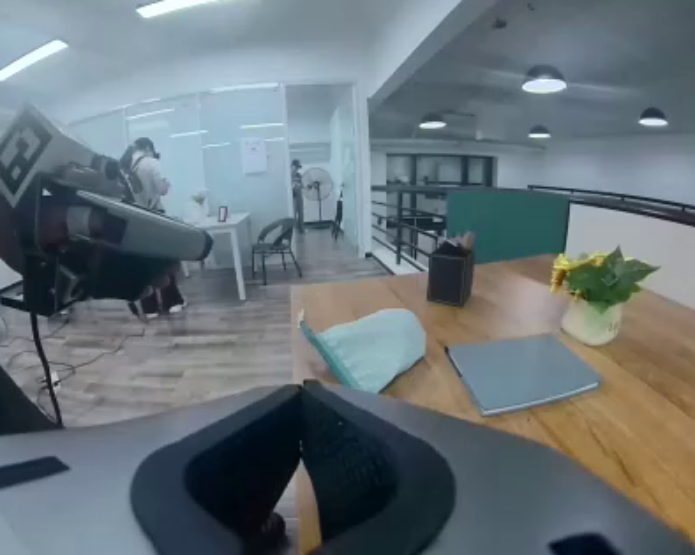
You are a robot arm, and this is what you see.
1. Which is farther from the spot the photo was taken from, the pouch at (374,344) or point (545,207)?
Point (545,207) is the farther one.
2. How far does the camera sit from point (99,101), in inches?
It's about 82.0 in away.
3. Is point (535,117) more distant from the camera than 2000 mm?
yes
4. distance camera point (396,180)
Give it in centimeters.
It's roughly 456.8 cm from the lens.
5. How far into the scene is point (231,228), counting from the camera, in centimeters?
Somewhere near 208.8 cm.
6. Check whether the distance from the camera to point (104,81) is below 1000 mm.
no
